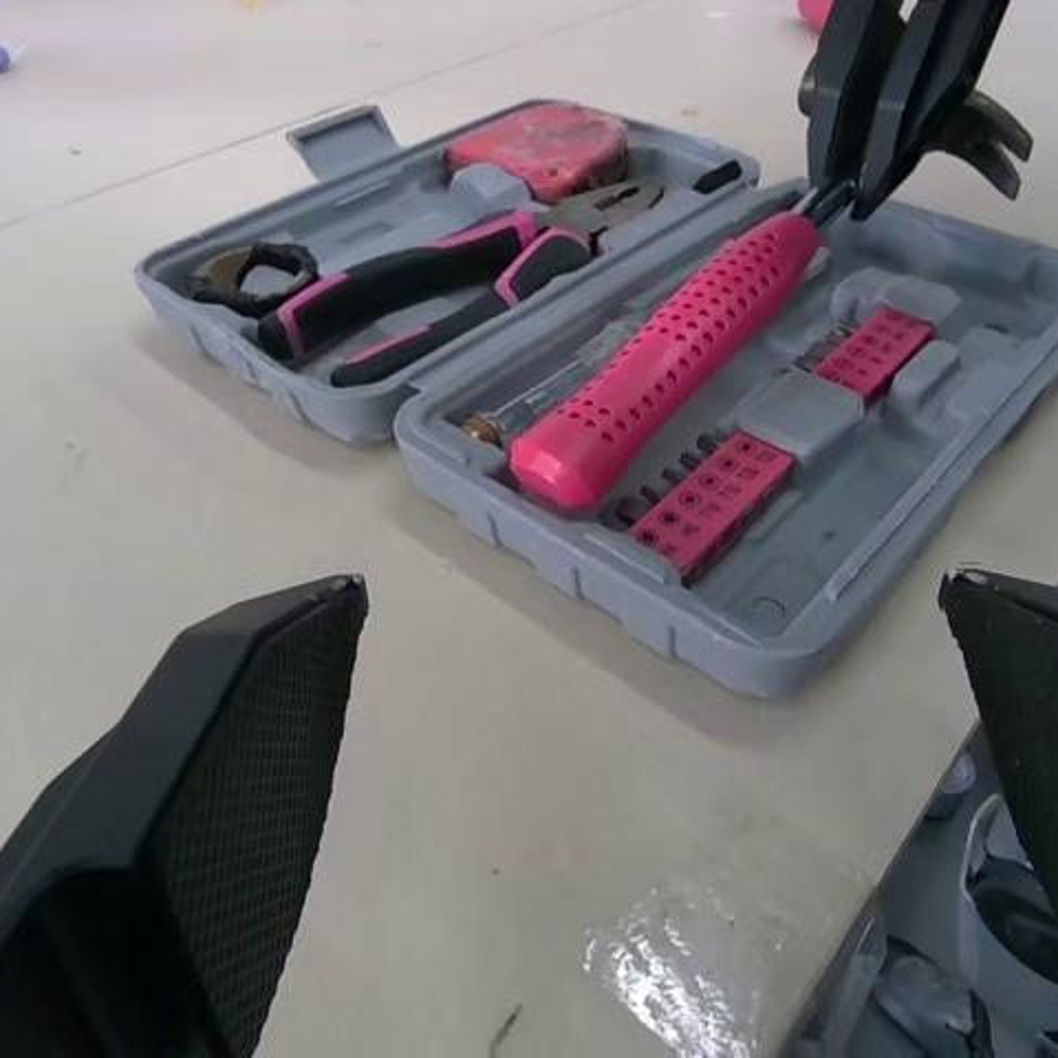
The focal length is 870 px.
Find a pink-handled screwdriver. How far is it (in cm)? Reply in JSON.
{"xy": [571, 457], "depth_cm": 18.9}
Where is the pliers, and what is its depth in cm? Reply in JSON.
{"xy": [516, 252], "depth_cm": 28.6}
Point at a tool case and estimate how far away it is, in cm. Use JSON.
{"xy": [1012, 307], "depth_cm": 26.6}
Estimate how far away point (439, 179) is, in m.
0.33
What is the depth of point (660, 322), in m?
0.22
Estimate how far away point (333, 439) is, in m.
0.23
